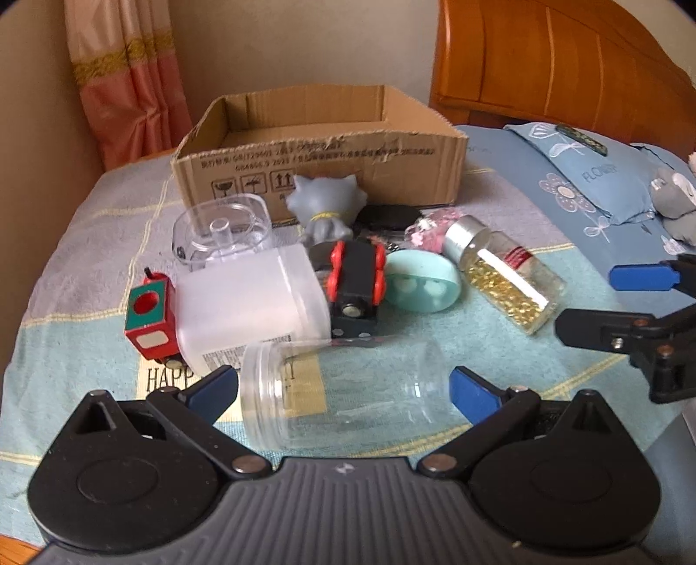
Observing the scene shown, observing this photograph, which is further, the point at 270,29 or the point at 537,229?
the point at 270,29

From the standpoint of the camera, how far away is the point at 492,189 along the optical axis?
0.34m

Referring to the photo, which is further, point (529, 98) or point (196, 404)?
point (529, 98)

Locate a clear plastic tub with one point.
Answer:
(222, 234)

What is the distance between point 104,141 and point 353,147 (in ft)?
2.25

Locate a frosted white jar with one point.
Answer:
[252, 300]

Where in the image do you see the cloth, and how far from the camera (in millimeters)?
(487, 338), 201 millimeters

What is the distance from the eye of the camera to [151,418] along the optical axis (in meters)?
0.08

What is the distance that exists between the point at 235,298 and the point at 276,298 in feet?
0.07

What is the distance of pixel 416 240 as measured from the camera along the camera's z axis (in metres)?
0.24

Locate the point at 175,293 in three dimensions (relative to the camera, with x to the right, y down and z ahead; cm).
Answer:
(-9.9, 0.1, 17.1)

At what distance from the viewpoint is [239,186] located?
0.788 ft

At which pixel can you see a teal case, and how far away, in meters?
(424,282), 0.207 meters

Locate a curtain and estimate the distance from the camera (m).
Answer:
(126, 74), 0.425 m

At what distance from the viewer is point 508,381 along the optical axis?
17.9 centimetres

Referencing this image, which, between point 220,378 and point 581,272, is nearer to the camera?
point 220,378

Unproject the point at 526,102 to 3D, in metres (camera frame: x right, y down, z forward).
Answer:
(0.536, -0.561, 0.727)

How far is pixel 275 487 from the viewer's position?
0.171ft

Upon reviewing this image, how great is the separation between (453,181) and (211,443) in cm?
28.6

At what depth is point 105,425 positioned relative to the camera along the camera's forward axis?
7.2cm

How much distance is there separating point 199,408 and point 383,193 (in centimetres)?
23.3

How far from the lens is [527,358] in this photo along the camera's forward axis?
0.19 meters

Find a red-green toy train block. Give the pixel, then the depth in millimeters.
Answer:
(150, 315), 150 millimeters
